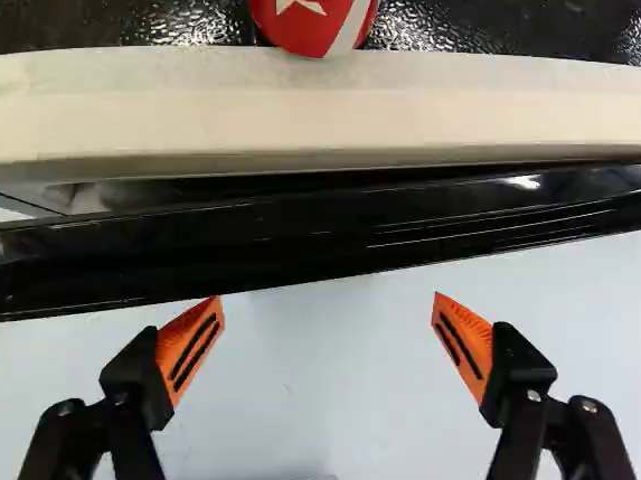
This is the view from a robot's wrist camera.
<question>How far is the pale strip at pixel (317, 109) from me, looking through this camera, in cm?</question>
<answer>approx. 12.2 centimeters</answer>
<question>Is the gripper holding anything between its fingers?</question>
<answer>No, it's empty.</answer>
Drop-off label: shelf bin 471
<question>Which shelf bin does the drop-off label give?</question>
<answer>Shelf bin 471</answer>
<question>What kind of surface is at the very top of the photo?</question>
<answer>It's a dark, shiny surface with a bumpy texture.</answer>
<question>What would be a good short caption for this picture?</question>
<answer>Open gripper facing a pale ledge</answer>
